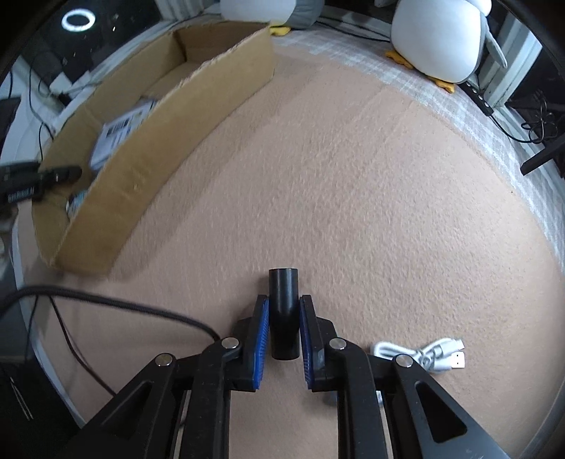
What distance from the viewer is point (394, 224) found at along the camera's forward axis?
135 millimetres

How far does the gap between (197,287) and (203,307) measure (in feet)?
0.04

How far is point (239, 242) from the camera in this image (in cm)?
14.0

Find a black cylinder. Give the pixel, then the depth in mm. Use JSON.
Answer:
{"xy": [283, 311], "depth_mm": 114}

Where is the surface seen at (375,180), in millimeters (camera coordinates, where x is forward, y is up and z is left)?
(143, 47, -67)

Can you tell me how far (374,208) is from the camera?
138mm

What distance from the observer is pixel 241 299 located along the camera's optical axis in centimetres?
13.1

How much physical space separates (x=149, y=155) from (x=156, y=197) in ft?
0.15

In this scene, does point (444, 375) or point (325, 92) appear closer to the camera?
point (444, 375)

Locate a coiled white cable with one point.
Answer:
(424, 355)

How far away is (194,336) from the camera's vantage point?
0.13m

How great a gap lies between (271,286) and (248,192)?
0.225 feet

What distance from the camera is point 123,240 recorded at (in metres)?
0.14

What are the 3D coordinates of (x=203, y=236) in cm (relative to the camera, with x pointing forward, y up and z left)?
(14.3, 0.6, 5.5)

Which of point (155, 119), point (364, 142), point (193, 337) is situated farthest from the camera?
point (364, 142)

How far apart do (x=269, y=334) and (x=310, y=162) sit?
12.0 centimetres

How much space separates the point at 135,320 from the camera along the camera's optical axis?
13.2 centimetres

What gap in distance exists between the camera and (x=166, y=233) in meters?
0.14

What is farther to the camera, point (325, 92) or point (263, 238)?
point (325, 92)
